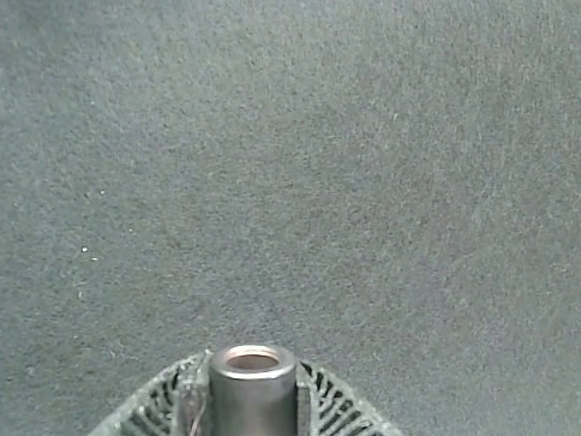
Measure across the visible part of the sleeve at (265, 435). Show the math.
True size ~ 2.0 cm
Edge pixels: (210, 435), (297, 435)
Size in pixels = 297 - 210 = 87 px
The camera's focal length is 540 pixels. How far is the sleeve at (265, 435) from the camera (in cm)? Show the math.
Depth = focal length * true size / size in pixels = 540 * 2.0 / 87 = 12.4 cm
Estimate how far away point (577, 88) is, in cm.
28.6
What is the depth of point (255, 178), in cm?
20.2
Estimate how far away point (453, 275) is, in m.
0.23
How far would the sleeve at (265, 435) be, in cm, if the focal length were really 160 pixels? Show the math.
Depth = focal length * true size / size in pixels = 160 * 2.0 / 87 = 3.7 cm
